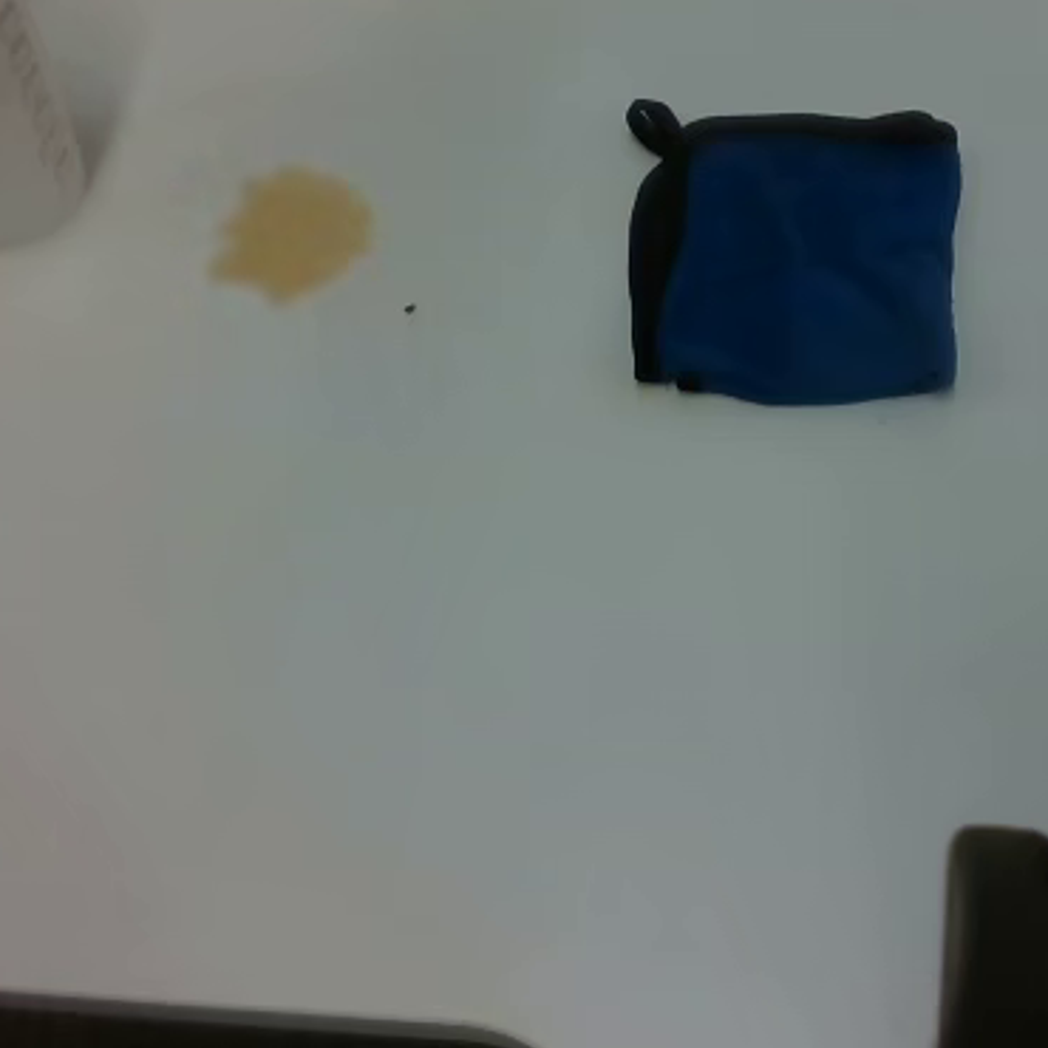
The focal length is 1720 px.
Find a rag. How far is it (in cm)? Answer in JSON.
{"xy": [802, 256], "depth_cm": 57.7}
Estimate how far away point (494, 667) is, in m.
0.518
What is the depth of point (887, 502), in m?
0.541
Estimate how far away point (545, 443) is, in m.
0.558
